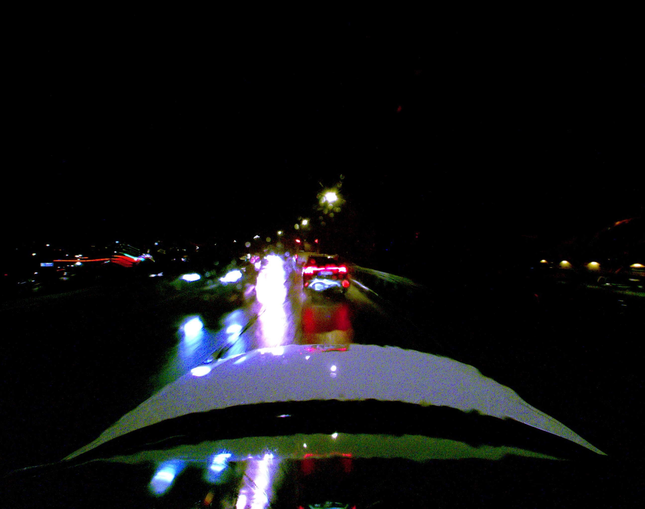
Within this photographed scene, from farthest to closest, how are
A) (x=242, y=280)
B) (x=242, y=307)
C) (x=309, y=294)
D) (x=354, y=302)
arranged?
(x=242, y=280) > (x=309, y=294) > (x=354, y=302) > (x=242, y=307)

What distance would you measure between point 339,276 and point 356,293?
0.95 metres

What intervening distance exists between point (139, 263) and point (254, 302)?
334 inches

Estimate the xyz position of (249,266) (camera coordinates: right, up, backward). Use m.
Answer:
(-3.01, -0.53, -9.40)

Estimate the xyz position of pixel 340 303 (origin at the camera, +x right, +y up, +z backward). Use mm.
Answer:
(422, -1601, -7753)

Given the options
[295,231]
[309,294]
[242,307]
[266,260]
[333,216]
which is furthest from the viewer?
[295,231]

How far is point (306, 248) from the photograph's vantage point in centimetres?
2488

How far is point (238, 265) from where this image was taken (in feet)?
30.4

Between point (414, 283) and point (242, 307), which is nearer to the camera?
point (414, 283)

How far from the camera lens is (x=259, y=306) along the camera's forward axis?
7.20 meters

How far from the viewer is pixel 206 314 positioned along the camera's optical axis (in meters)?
8.47

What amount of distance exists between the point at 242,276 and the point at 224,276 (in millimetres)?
661

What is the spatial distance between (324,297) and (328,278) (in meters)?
0.64

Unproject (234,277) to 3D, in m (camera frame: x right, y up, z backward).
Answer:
(-3.49, -0.93, -9.11)

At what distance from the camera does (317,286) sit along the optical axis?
8.25 m

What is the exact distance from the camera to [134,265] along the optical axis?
11801 millimetres

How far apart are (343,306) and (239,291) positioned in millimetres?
4221

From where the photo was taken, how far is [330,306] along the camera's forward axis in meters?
8.16

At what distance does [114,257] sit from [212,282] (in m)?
23.8

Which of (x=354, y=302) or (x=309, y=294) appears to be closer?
(x=354, y=302)

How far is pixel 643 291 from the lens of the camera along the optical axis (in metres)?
4.25

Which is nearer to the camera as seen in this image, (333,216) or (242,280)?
(242,280)

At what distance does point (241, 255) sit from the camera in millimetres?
10488
